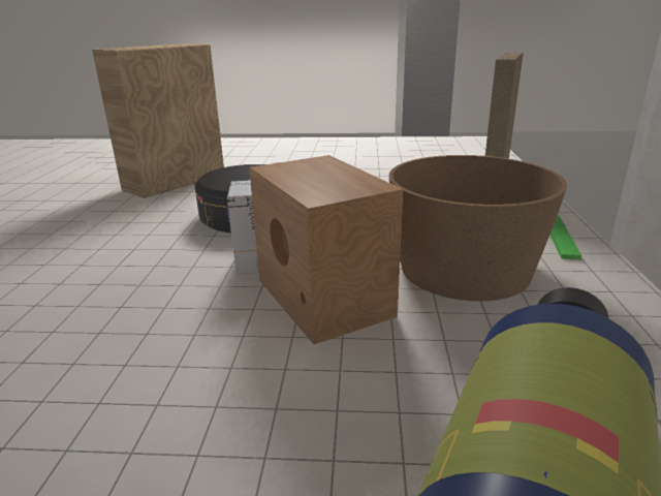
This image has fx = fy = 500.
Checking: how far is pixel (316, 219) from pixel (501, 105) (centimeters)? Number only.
25.3
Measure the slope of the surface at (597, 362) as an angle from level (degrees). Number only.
15
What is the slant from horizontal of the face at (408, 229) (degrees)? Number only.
81
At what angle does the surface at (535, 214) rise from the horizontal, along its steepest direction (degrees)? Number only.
83
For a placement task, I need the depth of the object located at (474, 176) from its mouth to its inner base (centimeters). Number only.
6.0
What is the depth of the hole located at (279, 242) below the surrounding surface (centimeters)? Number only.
0.7
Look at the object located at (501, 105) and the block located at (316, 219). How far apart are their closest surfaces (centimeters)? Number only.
17.6
